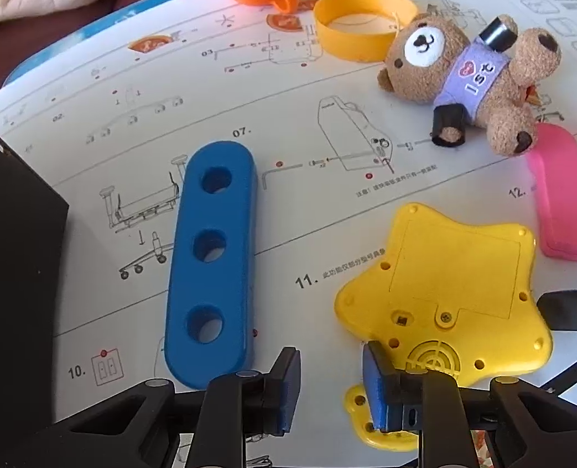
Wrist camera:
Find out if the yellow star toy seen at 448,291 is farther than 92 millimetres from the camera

yes

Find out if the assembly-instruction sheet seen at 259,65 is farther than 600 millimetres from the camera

no

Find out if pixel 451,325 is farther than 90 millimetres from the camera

yes

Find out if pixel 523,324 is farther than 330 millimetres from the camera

no

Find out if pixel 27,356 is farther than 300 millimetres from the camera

no

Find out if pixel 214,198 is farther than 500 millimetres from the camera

no

